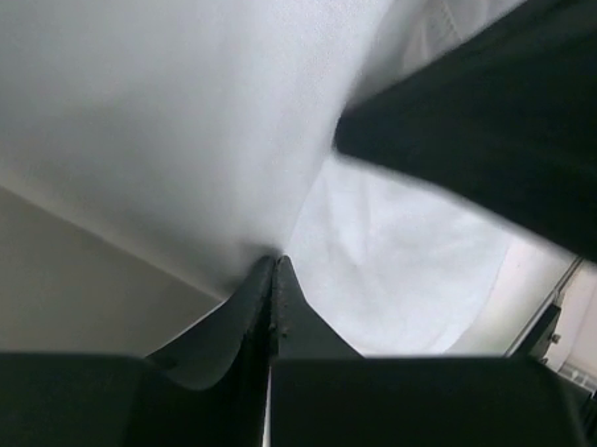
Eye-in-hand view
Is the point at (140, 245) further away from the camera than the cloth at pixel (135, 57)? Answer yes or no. Yes
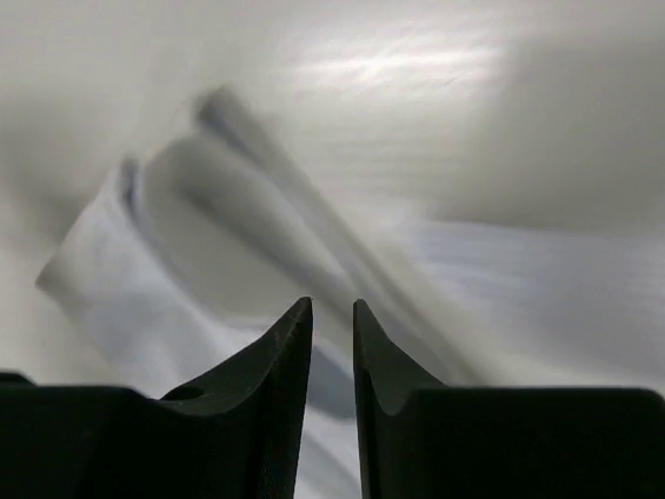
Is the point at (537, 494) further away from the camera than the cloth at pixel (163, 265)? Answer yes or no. No
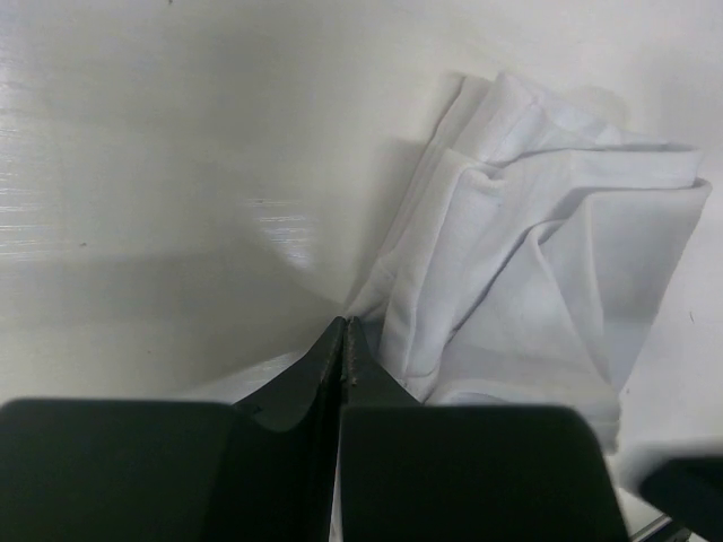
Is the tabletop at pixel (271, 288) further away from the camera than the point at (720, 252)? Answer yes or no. No
